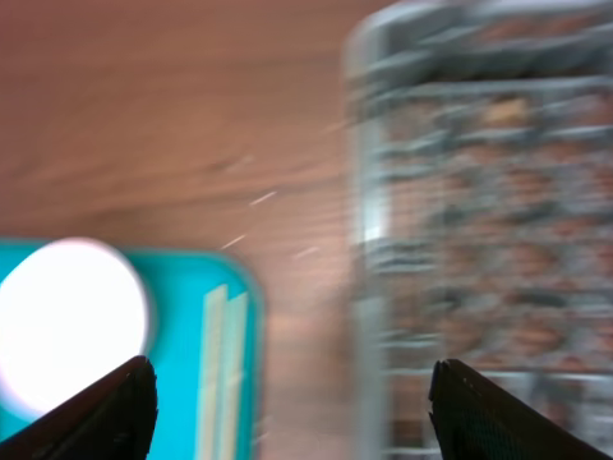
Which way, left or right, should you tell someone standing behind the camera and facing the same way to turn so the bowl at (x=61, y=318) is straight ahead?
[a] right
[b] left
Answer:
[b] left
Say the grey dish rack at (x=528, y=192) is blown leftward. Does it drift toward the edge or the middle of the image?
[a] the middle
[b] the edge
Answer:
[a] the middle
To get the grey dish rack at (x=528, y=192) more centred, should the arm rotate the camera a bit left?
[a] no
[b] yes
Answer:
[a] no
